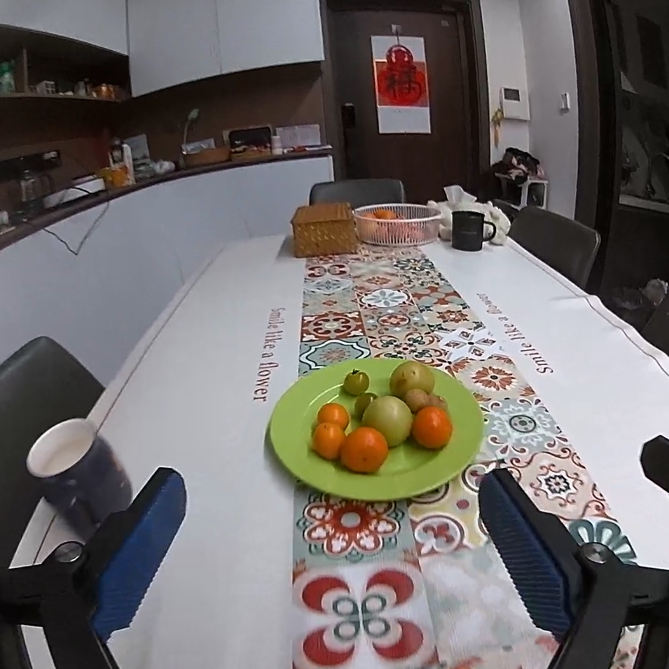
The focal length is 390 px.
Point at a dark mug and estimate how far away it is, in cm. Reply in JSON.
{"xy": [76, 467], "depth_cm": 26.8}
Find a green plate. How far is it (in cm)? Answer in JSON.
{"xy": [412, 470], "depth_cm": 33.9}
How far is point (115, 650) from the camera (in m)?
0.20
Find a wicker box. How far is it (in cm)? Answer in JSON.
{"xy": [324, 229], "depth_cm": 92.2}
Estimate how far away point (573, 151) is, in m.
1.51
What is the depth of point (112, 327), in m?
1.29
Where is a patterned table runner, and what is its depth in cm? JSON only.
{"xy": [419, 651], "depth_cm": 20.9}
